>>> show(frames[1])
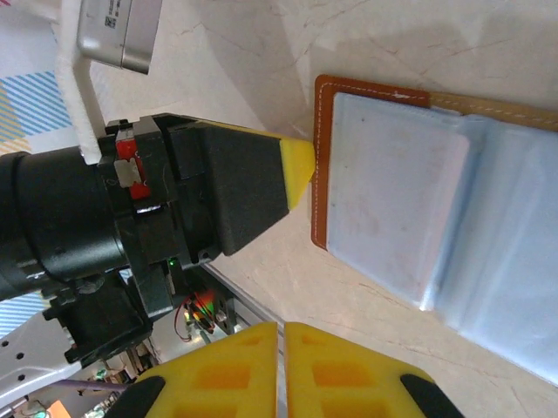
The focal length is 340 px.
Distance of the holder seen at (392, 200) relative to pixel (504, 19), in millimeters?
77 millimeters

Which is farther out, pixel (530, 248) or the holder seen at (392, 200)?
the holder seen at (392, 200)

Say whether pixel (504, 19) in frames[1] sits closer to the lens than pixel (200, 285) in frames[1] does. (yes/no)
yes

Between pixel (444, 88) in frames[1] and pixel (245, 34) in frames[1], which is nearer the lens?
pixel (444, 88) in frames[1]

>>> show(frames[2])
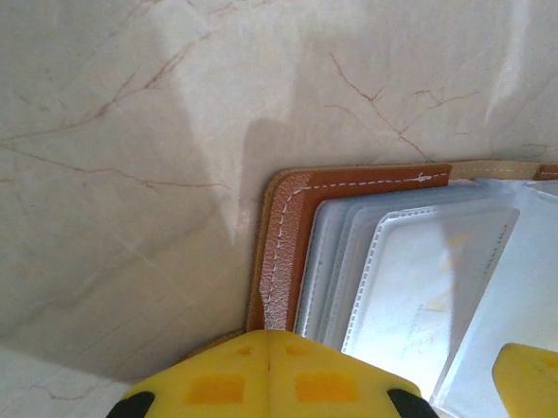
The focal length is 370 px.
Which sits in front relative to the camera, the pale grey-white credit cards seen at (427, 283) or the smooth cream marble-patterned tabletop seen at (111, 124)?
the smooth cream marble-patterned tabletop

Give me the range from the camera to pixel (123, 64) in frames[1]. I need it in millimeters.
122 millimeters

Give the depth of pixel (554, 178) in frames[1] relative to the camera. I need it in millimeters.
107 millimeters

